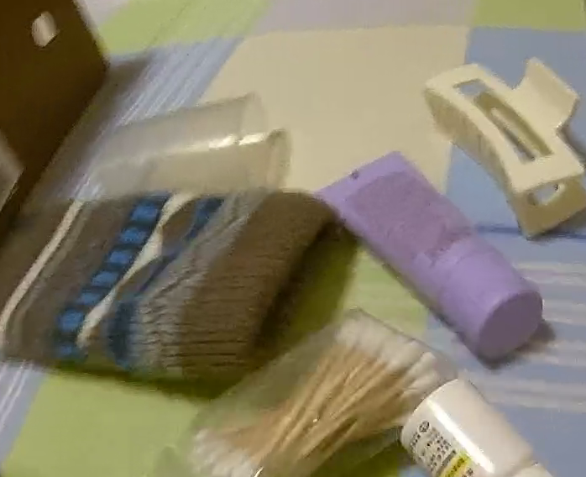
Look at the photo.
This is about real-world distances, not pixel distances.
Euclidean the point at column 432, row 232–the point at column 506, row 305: 42mm
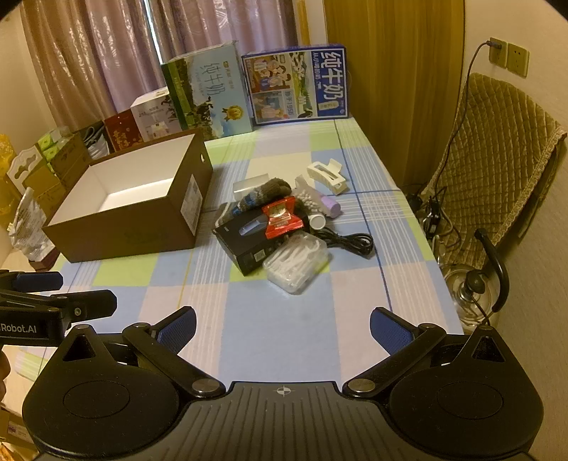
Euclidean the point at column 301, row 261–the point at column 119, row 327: 306mm
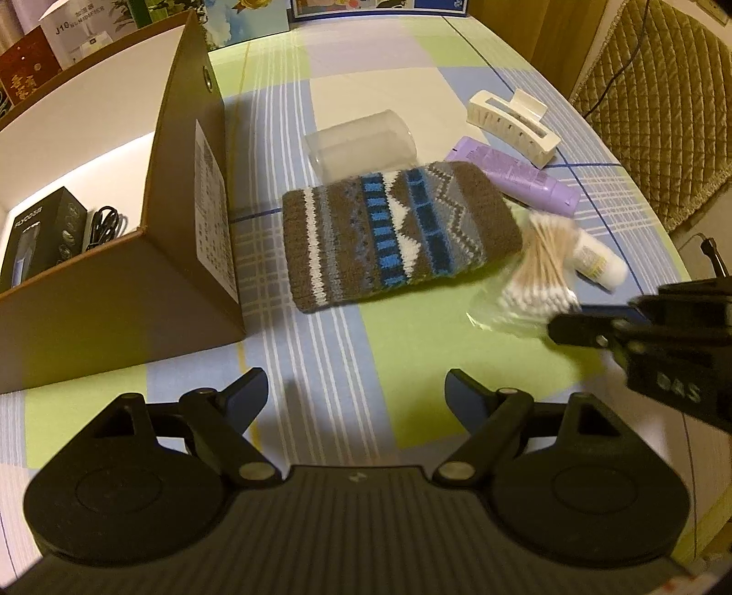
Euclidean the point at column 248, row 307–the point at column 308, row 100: 215mm
